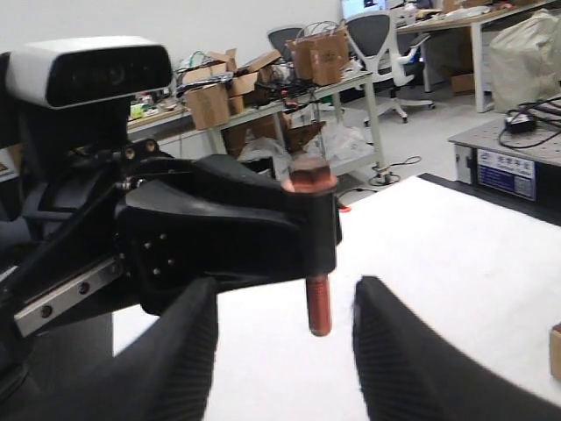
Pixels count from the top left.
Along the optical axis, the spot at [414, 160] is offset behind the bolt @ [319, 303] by 2431mm.
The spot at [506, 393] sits 66mm from the camera.
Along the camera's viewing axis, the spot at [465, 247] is 595mm out.
